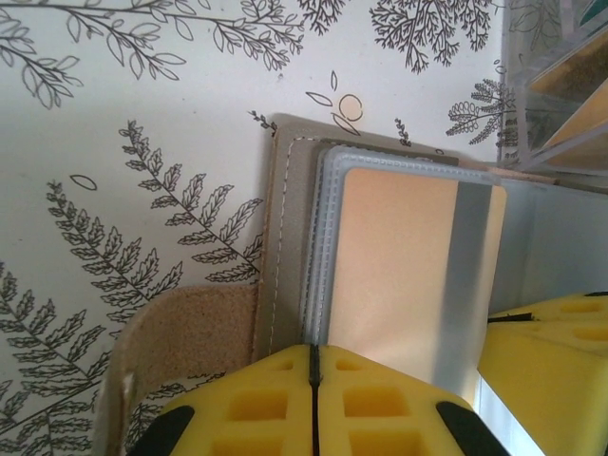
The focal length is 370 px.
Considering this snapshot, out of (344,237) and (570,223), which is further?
(570,223)

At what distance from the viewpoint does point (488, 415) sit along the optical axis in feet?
0.380

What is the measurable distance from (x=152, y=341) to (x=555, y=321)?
0.342ft

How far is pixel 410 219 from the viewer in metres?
0.097

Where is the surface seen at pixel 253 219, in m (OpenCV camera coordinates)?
(-0.013, -0.002, 0.092)

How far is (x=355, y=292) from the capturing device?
0.094 m

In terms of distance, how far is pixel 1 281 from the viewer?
0.073m

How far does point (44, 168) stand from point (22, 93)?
1.5cm

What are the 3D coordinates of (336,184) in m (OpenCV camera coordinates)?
(0.007, -0.011, 0.089)

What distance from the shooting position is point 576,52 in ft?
0.351

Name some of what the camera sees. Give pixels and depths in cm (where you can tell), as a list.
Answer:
- card holder [284,228]: 9.2 cm
- gold-tan card [389,266]: 9.7 cm
- clear plastic case [541,85]
- brown strap [180,332]: 8.6 cm

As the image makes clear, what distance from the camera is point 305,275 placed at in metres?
0.092

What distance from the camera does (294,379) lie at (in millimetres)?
72

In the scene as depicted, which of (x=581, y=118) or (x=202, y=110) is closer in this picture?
(x=202, y=110)

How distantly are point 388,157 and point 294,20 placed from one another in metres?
0.042

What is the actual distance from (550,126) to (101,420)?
149 mm

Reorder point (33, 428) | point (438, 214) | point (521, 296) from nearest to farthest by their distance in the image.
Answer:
1. point (33, 428)
2. point (438, 214)
3. point (521, 296)

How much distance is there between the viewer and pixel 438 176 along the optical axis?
0.324 ft
